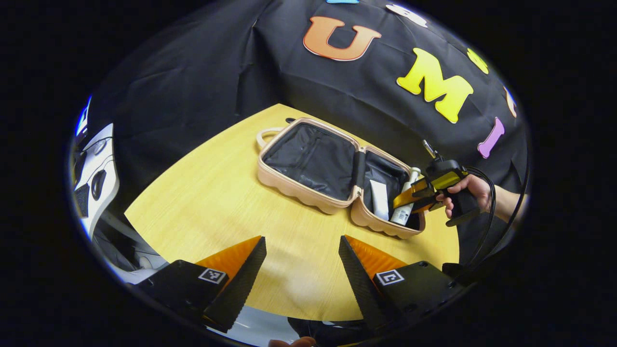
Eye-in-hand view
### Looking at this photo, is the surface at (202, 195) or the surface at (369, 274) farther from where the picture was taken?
the surface at (202, 195)

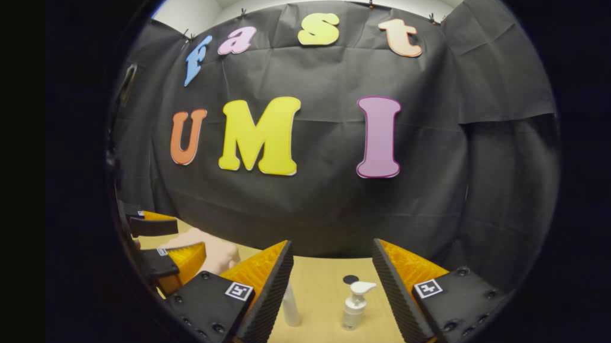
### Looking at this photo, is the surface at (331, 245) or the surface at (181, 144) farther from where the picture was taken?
the surface at (181, 144)

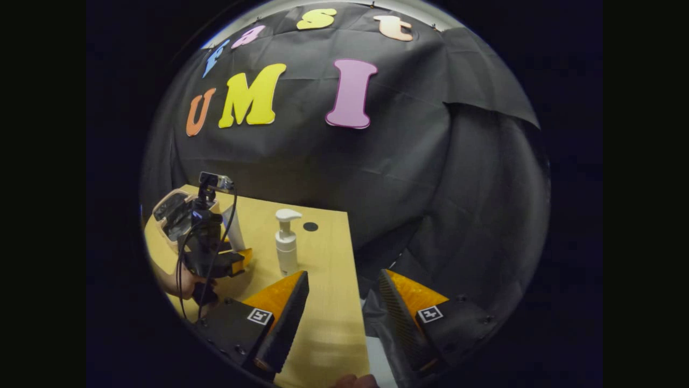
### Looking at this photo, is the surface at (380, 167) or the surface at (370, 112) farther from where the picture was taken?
the surface at (380, 167)

